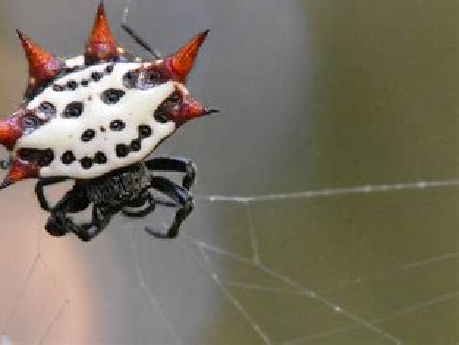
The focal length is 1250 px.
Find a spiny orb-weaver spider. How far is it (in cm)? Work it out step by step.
Position in the image: (101, 131)
Edges: (2, 187), (207, 34)
Span in pixels = sqrt((207 - 2)**2 + (187 - 34)**2) = 256 px
True span ~ 1.2 cm
Distance from the camera = focal length * true span / span in pixels = 1250 * 1.2 / 256 = 5.9 cm
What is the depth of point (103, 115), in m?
0.058
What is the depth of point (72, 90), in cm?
5.8
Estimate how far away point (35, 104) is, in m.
0.058
